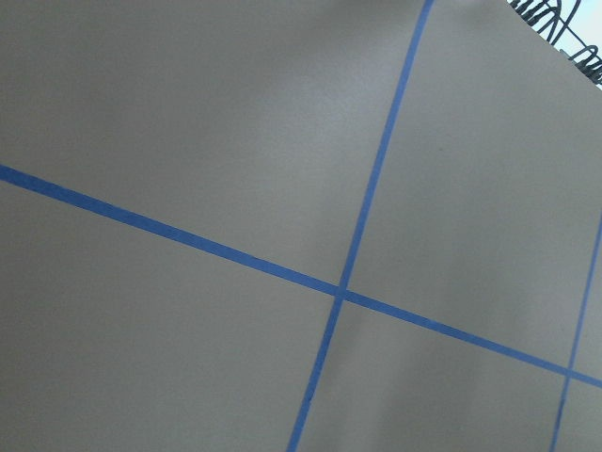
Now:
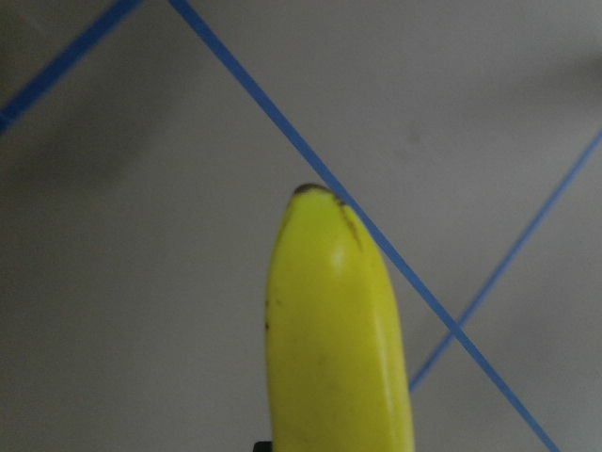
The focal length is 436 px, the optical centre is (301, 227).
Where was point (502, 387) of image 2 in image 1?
[463, 339]
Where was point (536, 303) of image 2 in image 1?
[459, 242]
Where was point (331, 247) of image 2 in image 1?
out of view
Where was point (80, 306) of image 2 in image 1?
out of view
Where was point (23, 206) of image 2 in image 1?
out of view
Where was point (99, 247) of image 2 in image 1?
out of view
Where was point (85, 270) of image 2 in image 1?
out of view
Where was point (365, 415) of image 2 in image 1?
out of view
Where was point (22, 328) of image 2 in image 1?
out of view
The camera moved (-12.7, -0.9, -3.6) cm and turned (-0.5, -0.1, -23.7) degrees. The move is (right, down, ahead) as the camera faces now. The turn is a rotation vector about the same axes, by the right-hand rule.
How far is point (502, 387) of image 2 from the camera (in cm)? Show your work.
Same point in image 1: (463, 339)
Lens distortion: small
Without the rotation = (463, 339) rotated by (0.5, 0.1, 23.7) degrees = (406, 391)
Shift in x = 406 - 502 = -96 px
Pixels from centre = 406 - 301 = 105 px
Depth = (focal length * move right - pixels from centre * move ahead) / shift = (436 * (-12.7) - 105 * (-3.6)) / (-96) = (-5537.2 - (-378)) / (-96) = -5159.2 / (-96) = 53.7 cm
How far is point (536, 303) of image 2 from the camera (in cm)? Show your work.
Same point in image 1: (459, 242)
Lens distortion: small
Without the rotation = (459, 242) rotated by (0.5, 0.1, 23.7) degrees = (441, 301)
Shift in x = 441 - 536 = -95 px
Pixels from centre = 441 - 301 = 140 px
Depth = (focal length * move right - pixels from centre * move ahead) / shift = (436 * (-12.7) - 140 * (-3.6)) / (-95) = (-5537.2 - (-504)) / (-95) = -5033.2 / (-95) = 53.0 cm
